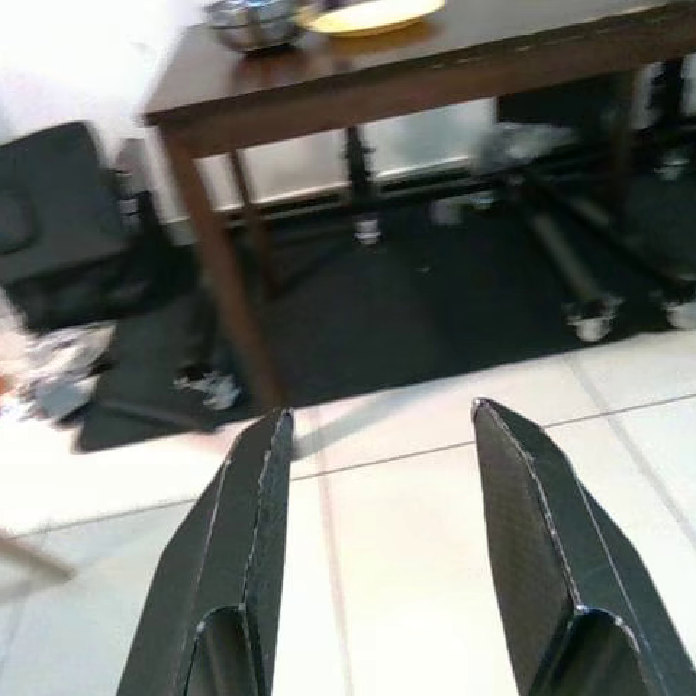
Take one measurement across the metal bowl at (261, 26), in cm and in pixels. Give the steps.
Actual size ≈ 12.6 cm
Edge pixels: (209, 26), (300, 26)
Size in pixels = 300 - 209 = 91 px
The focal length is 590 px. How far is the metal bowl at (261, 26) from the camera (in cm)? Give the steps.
Distance from the camera = focal length * actual size / size in pixels = 590 * 12.6 / 91 = 81.7 cm
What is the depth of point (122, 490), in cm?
105.2
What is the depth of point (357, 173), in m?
1.502
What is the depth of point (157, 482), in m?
1.056
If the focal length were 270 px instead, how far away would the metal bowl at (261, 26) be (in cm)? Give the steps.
Distance from the camera = focal length * actual size / size in pixels = 270 * 12.6 / 91 = 37.4 cm
